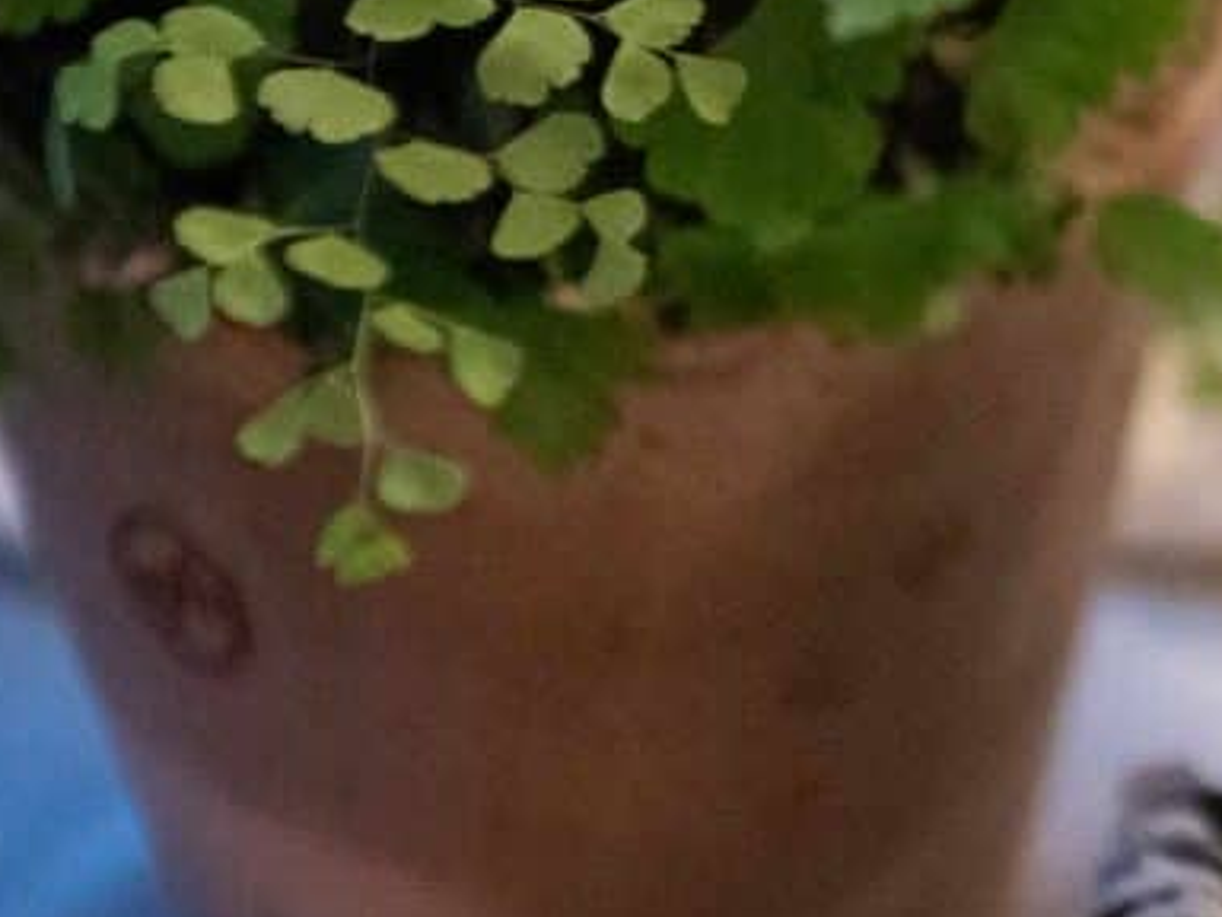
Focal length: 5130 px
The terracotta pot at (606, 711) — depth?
48 centimeters
